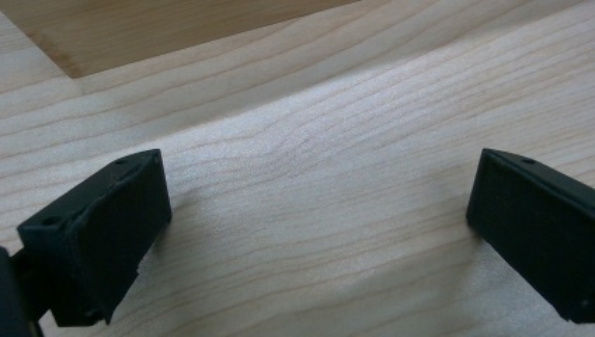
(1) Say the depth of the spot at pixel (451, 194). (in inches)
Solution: Roughly 4.0 in from the viewpoint.
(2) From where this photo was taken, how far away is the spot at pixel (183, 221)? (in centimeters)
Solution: Maybe 9.6 cm.
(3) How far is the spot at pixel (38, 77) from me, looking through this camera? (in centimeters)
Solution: Roughly 11.4 cm.
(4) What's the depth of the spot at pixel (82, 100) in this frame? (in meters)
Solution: Approximately 0.111 m.
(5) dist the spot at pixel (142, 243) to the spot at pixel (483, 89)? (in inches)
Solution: Approximately 5.0 in.
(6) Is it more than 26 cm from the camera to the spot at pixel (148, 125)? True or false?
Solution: false
